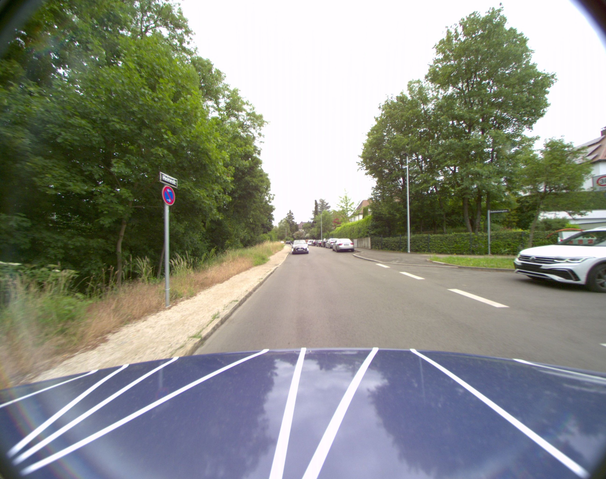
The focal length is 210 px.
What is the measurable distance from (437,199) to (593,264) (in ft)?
56.4

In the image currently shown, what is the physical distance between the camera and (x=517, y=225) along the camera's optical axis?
21426 millimetres

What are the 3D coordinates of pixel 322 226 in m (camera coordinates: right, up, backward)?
(5.18, 4.14, -59.37)

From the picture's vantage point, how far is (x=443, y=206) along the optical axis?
1890 centimetres

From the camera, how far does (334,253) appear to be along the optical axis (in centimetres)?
2214

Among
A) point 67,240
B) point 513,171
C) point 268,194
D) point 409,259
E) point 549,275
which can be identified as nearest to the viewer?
point 549,275

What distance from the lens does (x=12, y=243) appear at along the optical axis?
5477mm

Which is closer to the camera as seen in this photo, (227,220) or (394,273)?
(394,273)

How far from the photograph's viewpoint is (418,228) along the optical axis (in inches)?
936

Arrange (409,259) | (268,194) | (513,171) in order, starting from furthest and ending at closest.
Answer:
(268,194), (513,171), (409,259)

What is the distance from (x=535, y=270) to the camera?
5985 mm

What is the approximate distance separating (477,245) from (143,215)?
19.6 metres

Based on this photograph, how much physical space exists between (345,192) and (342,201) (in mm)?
2588

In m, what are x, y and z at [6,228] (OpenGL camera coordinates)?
(-6.89, 0.30, -4.92)

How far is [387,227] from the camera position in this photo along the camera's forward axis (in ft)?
76.8

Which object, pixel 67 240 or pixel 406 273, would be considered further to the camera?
pixel 406 273

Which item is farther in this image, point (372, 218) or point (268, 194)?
point (268, 194)

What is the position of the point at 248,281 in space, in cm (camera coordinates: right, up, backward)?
(-213, -151, -808)

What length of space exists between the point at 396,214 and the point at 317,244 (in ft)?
83.1

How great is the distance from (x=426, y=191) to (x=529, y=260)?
12.1m

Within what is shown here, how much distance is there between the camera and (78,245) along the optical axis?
6.46 metres

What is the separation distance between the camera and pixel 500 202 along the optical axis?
1794 cm

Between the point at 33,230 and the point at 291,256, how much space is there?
15625mm
